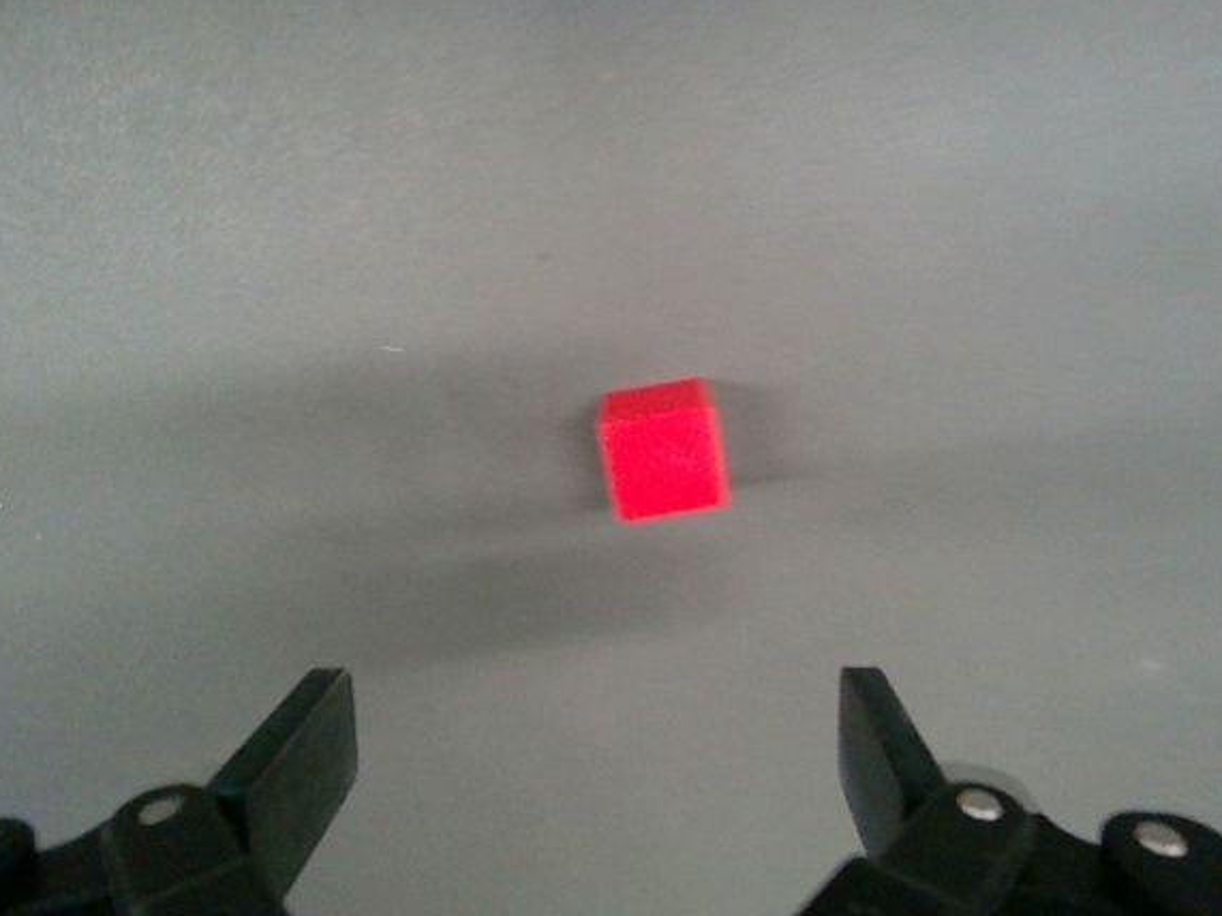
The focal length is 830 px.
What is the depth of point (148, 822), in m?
0.10
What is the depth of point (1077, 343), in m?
0.29
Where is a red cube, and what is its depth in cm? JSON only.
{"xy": [660, 435], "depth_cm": 25.7}
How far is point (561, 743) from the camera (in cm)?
32.6
